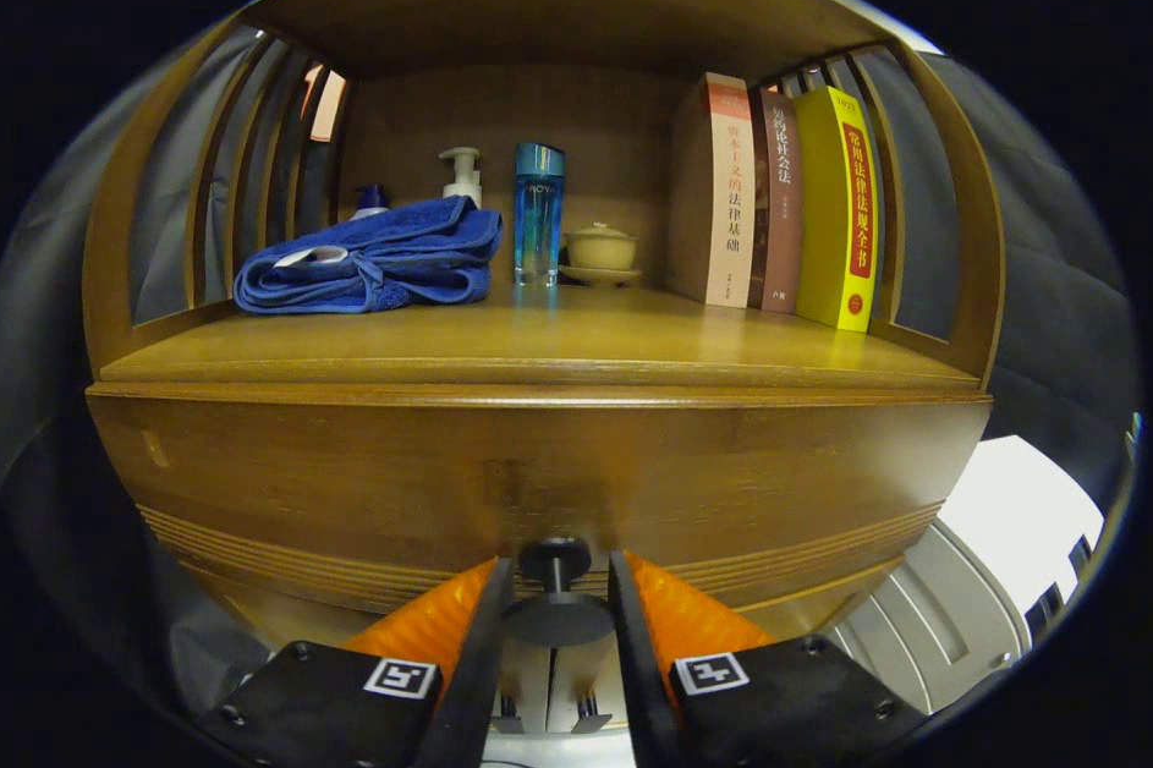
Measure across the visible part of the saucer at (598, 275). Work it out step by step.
Physical span ≈ 7.5 cm
Opposite edges: (563, 274), (635, 278)
Apparent span = √((635 - 563)² + (278 - 274)²) = 72 px
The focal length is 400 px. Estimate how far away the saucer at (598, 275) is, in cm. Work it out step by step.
Distance from the camera = focal length · physical span / apparent span = 400 · 7.5 / 72 = 41.7 cm
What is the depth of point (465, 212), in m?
0.29
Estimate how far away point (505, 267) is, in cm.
43.8
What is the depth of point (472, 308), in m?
0.22
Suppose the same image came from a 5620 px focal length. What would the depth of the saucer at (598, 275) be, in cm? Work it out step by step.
Distance from the camera = focal length · physical span / apparent span = 5620 · 7.5 / 72 = 585.4 cm
